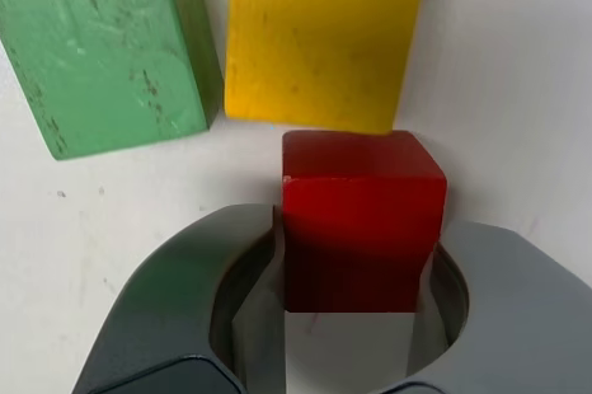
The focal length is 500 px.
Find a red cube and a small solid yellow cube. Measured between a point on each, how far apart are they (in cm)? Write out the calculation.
Red cube: pixel (362, 196), depth ~ 11.5 cm
Small solid yellow cube: pixel (319, 36), depth ~ 10.8 cm
Gap in the image plane ~ 3.6 cm
Depth gap = 11.5 - 10.8 = 0.7 cm
Straight-line distance = sqrt(gap in the image plane**2 + depth gap**2) = sqrt(3.6**2 + 0.7**2) = 3.7 cm
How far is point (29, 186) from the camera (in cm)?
16.7
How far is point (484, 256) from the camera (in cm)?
9.2
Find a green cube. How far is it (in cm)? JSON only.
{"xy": [111, 52], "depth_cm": 11.0}
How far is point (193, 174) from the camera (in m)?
0.164
